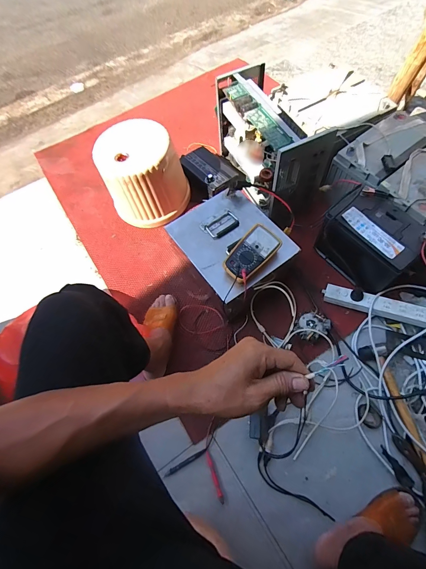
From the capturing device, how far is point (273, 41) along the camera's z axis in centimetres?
156.1

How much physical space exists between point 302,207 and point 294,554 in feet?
3.153

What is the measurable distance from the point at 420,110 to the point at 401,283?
889mm

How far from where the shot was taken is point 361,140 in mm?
907

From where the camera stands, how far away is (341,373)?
0.816 meters

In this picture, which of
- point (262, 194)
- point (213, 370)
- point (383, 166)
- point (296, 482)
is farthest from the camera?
point (262, 194)

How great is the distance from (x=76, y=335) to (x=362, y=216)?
2.526 ft

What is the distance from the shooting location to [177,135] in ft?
4.665

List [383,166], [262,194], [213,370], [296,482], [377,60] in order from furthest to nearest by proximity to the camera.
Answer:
[377,60]
[262,194]
[383,166]
[296,482]
[213,370]

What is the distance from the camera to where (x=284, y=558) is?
0.695 m

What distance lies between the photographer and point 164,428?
80.7cm

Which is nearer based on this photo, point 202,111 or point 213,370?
point 213,370

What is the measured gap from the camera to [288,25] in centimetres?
166.3

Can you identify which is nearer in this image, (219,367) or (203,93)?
(219,367)

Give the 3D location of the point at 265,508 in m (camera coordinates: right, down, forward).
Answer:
(0.128, 0.544, 0.738)

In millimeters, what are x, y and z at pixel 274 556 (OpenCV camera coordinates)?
(141, 619, 694)

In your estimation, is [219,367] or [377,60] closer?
[219,367]

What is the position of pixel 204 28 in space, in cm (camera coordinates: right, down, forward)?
(-5.3, -156.0, 174.3)

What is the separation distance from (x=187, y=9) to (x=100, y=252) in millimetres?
1826

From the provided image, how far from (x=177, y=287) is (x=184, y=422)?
39.6 centimetres

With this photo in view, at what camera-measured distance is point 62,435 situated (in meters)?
0.317

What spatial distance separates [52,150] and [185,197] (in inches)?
26.53

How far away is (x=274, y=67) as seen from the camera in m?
1.418
